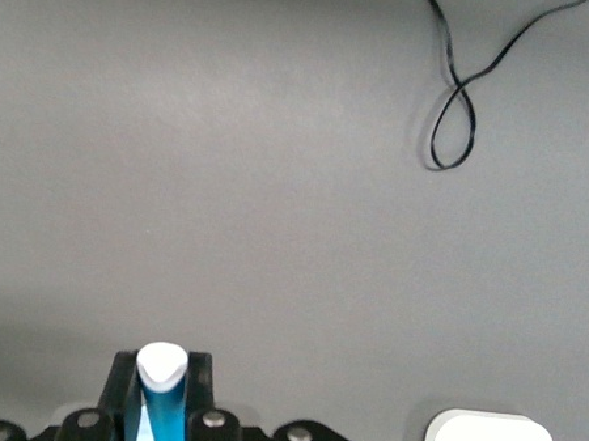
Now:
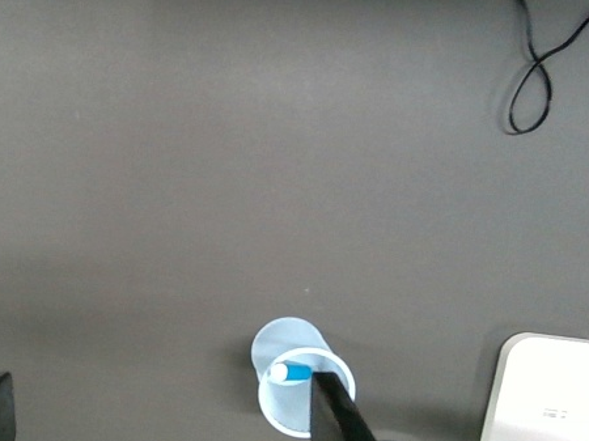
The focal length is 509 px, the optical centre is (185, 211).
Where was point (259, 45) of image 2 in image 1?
[132, 45]
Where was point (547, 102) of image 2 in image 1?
[471, 134]
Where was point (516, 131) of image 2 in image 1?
[439, 166]
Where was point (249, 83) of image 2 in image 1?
[118, 92]
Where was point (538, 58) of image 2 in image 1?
[460, 82]
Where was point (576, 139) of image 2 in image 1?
[503, 178]
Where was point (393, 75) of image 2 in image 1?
[297, 92]
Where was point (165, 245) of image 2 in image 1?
[4, 301]
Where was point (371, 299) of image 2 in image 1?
[272, 370]
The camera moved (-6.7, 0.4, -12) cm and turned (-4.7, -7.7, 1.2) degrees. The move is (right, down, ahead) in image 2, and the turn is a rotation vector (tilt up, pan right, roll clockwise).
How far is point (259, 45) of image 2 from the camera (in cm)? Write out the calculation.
Same point in image 1: (132, 45)
Lens distortion: small
Corrected for the turn = (132, 45) rotated by (4.7, 7.7, -1.2) degrees = (196, -1)
Shift in x = 196 - 259 = -63 px
Pixels from centre = 196 - 185 = 11 px
Depth = (focal length · move right - pixels from centre · move ahead) / shift = (509 · (-6.7) - 11 · (-12)) / (-63) = (-3410.3 - (-132)) / (-63) = -3278.3 / (-63) = 52.0 cm
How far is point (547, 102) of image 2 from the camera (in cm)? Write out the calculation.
Same point in image 1: (471, 134)
Lens distortion: small
Corrected for the turn = (471, 134) rotated by (4.7, 7.7, -1.2) degrees = (573, 74)
Shift in y = 74 - 102 = -28 px
Pixels from centre = 74 - 211 = -137 px
Depth = (focal length · move down - pixels from centre · move ahead) / shift = (509 · 0.4 - (-137) · (-12)) / (-28) = (203.6 - 1644) / (-28) = -1440.4 / (-28) = 51.4 cm
